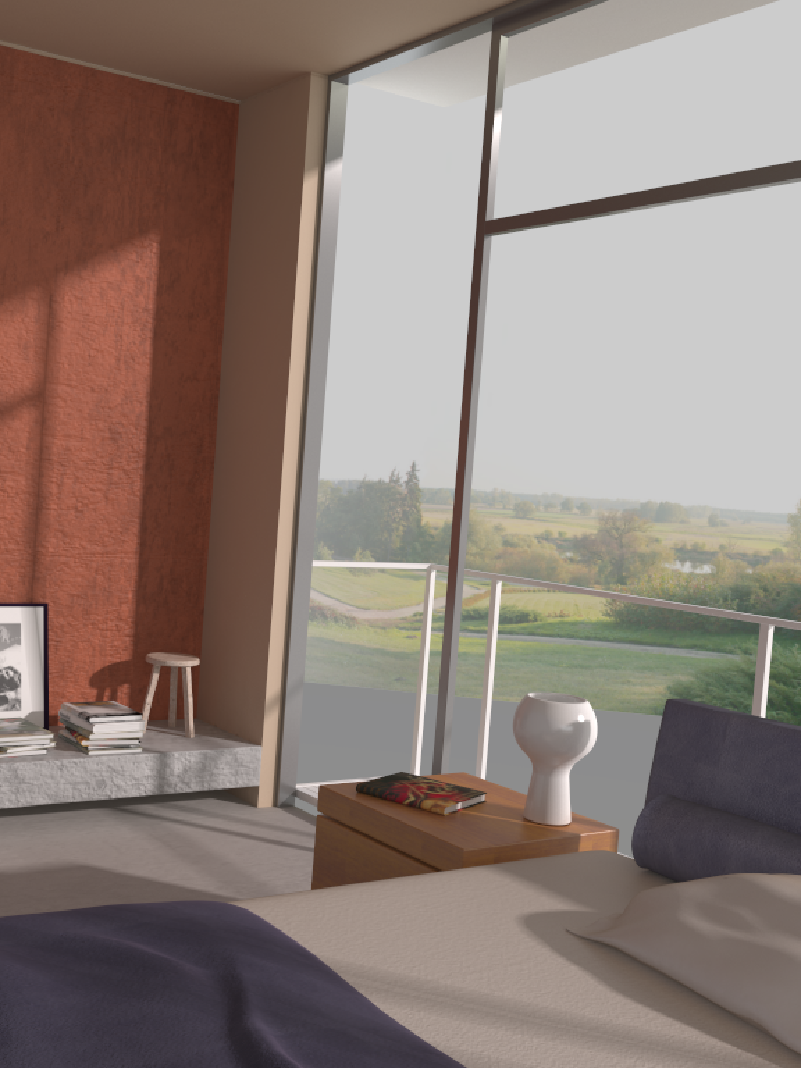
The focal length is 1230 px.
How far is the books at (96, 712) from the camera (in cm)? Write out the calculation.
Endpoints: (61, 713), (139, 712)
Physical size ≈ 32.8 cm
Apparent size = √((139 - 61)² + (713 - 712)²) = 78 px
Distance = focal length × physical size / apparent size = 1230 × 32.8 / 78 = 517.2 cm
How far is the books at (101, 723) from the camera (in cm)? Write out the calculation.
Endpoints: (60, 721), (144, 720)
Physical size ≈ 35.1 cm
Apparent size = √((144 - 60)² + (721 - 720)²) = 84 px
Distance = focal length × physical size / apparent size = 1230 × 35.1 / 84 = 514.0 cm
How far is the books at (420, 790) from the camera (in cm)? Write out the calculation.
Endpoints: (356, 785), (485, 797)
Physical size ≈ 37.2 cm
Apparent size = √((485 - 356)² + (797 - 785)²) = 130 px
Distance = focal length × physical size / apparent size = 1230 × 37.2 / 130 = 352.0 cm
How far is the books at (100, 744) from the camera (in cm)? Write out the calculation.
Endpoints: (59, 737), (142, 748)
Physical size ≈ 34.9 cm
Apparent size = √((142 - 59)² + (748 - 737)²) = 84 px
Distance = focal length × physical size / apparent size = 1230 × 34.9 / 84 = 511.0 cm
